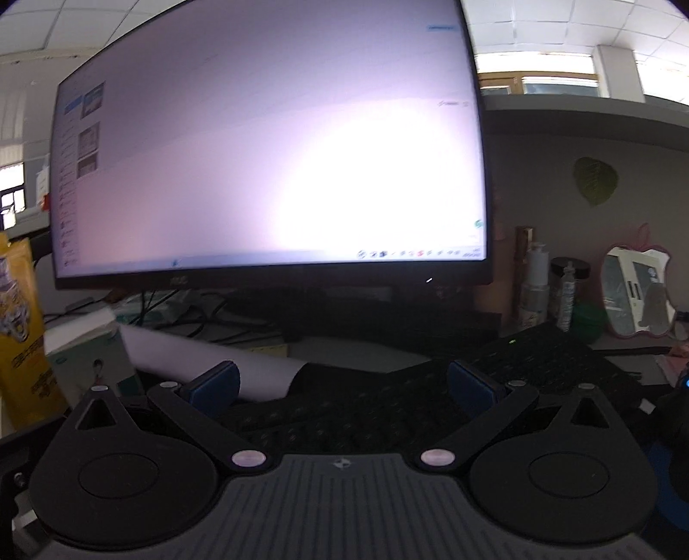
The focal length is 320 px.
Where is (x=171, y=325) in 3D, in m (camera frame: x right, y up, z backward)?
(-0.288, -0.058, -0.484)

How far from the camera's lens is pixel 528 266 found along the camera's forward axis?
0.306m

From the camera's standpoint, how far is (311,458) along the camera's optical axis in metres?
0.056

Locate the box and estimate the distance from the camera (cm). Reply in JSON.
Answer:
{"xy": [93, 366], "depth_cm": 18.7}

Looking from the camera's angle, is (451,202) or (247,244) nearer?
(451,202)

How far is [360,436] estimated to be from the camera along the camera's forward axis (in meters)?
0.190

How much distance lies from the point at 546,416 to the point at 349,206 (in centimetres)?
21.7

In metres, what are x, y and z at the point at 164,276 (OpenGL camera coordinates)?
(-0.189, 0.015, -0.304)

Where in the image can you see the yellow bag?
(22, 328)

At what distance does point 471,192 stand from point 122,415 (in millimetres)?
259

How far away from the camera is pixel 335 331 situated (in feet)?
1.303

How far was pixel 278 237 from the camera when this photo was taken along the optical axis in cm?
27.3

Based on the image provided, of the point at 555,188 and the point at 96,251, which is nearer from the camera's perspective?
the point at 96,251

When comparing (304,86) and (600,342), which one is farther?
(600,342)

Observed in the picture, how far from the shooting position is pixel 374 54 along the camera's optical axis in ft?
0.726

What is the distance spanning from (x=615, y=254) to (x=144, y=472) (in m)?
0.459

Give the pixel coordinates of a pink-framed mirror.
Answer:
[637, 293]

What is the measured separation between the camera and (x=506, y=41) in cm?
185.0

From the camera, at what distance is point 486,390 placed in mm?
96

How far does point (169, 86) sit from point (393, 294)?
0.408 meters
